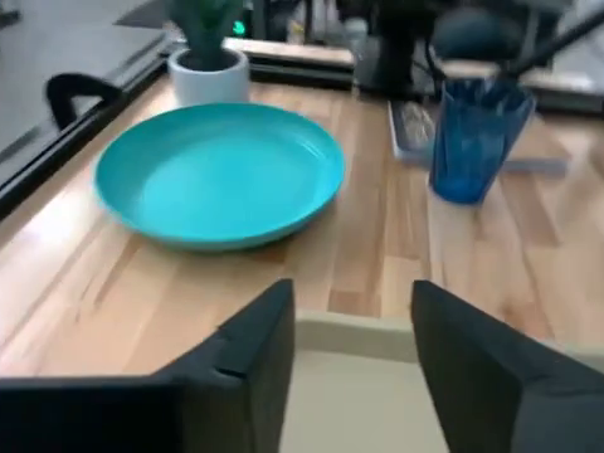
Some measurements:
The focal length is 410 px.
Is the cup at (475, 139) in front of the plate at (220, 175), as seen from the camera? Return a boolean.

true

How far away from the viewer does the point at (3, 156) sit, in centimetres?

roughly 202.0 centimetres

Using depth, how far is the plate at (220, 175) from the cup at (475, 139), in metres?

roughly 0.265 metres

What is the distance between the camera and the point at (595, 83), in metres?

roughly 0.618 metres

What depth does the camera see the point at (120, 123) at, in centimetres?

roughly 53.2 centimetres

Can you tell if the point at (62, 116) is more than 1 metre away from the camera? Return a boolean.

false

